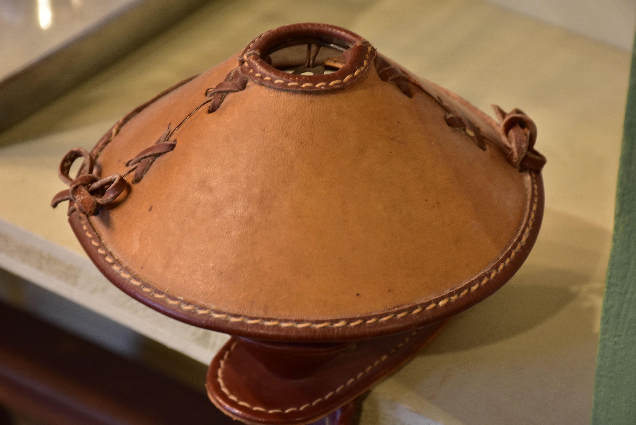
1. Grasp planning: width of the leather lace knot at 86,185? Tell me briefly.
About 3.2 centimetres across.
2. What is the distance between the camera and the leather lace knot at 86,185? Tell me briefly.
47.5 centimetres from the camera.
